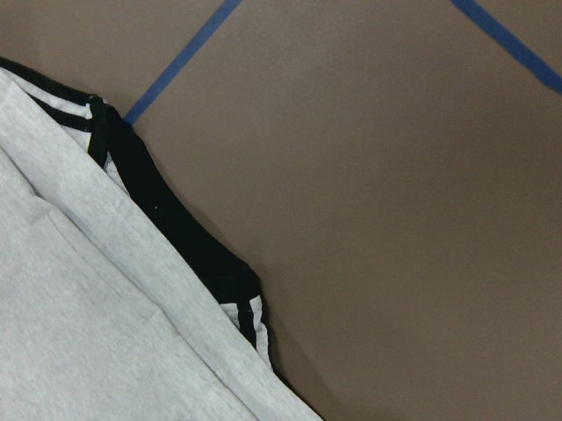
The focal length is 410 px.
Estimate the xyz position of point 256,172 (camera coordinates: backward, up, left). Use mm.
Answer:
(-287, 26, 18)

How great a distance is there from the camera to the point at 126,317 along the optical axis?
0.312 m

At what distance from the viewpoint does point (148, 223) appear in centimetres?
30.7

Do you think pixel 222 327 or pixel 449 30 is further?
pixel 222 327

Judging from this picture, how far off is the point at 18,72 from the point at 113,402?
27.8 centimetres

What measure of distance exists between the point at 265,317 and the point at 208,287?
0.153 ft

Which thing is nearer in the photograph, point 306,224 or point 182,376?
point 306,224

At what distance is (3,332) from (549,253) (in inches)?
16.30

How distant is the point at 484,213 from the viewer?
253 mm

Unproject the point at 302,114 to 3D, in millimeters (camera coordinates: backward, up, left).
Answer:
(-279, 65, -14)

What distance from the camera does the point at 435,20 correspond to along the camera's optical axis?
0.849 ft

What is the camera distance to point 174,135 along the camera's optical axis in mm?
302

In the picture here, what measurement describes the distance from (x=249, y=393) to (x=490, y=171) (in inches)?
8.64

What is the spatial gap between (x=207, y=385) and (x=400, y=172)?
0.667 feet

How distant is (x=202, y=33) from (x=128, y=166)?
0.113 metres

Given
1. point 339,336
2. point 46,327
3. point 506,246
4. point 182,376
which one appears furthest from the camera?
point 46,327

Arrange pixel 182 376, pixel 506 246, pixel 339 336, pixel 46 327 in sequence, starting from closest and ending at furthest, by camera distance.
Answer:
pixel 506 246
pixel 339 336
pixel 182 376
pixel 46 327

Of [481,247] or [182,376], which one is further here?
[182,376]

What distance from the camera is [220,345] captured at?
292 mm

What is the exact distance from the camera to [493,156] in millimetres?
251

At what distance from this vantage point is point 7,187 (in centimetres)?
33.3

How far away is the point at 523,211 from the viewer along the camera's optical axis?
24.7cm

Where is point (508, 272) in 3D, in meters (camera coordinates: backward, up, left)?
(-0.249, -0.039, -0.139)
